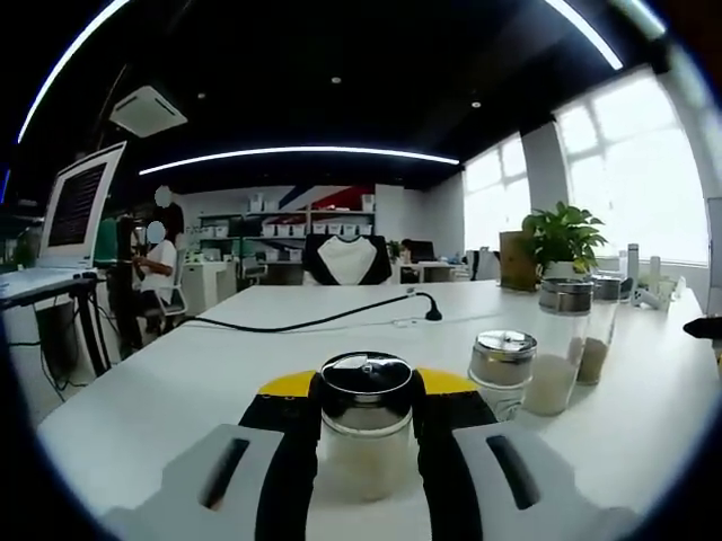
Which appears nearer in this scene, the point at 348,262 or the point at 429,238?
the point at 348,262

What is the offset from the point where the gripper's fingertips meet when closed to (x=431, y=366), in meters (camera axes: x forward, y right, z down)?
(0.152, 0.081, 0.075)

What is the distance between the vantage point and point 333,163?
4395 millimetres

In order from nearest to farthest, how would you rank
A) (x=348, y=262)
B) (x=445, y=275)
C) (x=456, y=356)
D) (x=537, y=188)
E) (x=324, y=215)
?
(x=456, y=356) → (x=348, y=262) → (x=537, y=188) → (x=445, y=275) → (x=324, y=215)

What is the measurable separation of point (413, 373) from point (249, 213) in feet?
16.691

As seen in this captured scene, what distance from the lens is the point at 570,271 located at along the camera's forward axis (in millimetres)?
641

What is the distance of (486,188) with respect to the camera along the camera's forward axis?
326.7 centimetres

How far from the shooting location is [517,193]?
261.9cm

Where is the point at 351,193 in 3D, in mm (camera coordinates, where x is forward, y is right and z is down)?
(4879, -380, -1578)

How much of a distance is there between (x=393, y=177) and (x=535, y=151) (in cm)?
326.2

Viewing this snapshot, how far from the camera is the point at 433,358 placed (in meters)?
0.298

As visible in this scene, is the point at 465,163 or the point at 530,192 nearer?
the point at 530,192

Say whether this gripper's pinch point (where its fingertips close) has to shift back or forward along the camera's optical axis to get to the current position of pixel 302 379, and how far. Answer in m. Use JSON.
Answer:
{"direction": "back", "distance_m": 0.029}

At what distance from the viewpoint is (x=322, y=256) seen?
1.223 metres

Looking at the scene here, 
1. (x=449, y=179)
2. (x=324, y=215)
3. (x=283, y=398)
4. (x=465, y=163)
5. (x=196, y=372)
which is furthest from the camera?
(x=324, y=215)

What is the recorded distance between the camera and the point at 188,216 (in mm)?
4102

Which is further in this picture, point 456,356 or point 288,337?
point 288,337

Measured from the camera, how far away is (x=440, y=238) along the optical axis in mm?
4754

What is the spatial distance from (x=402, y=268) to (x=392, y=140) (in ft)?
6.579

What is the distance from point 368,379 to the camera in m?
0.096

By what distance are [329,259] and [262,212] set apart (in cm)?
395.5

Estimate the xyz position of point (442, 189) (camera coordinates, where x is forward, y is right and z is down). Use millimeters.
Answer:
(4568, 1509, -1602)

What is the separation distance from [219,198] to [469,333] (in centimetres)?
542.4

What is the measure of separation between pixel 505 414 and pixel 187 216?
5865 mm

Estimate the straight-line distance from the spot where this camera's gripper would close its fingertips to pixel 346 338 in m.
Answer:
0.267

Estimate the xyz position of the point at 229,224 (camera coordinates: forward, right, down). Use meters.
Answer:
(3.312, -2.238, -0.688)

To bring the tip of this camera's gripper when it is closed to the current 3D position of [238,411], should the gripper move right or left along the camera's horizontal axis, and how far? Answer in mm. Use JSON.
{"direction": "left", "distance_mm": 116}
